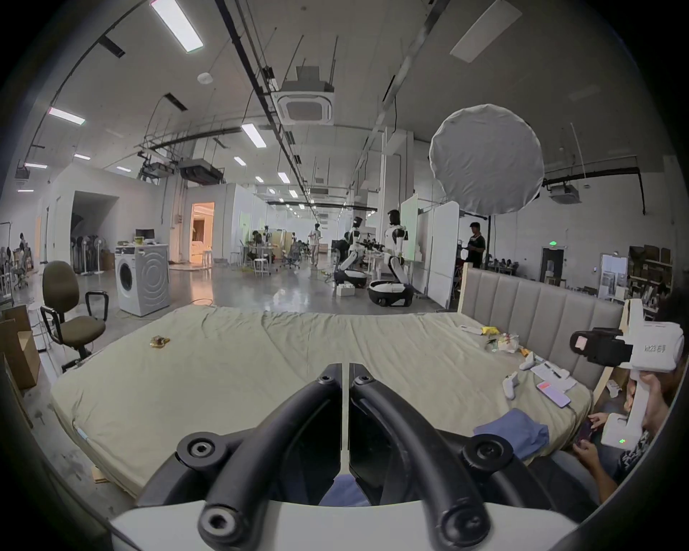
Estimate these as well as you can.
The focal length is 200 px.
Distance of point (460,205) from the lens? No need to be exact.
~1.2 metres
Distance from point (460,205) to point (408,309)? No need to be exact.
~2.6 metres
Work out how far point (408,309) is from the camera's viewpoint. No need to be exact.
~3.5 metres
